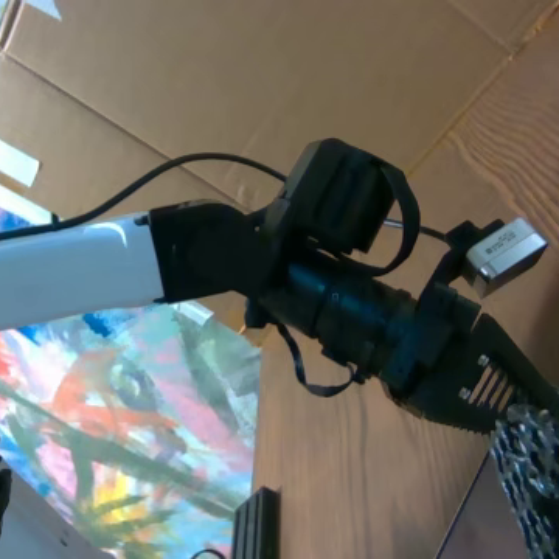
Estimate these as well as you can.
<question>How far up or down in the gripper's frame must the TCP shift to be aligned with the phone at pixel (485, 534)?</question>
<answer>Down 212 millimeters</answer>
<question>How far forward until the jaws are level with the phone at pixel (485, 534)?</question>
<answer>151 millimeters</answer>
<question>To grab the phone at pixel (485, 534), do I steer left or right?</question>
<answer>Right</answer>
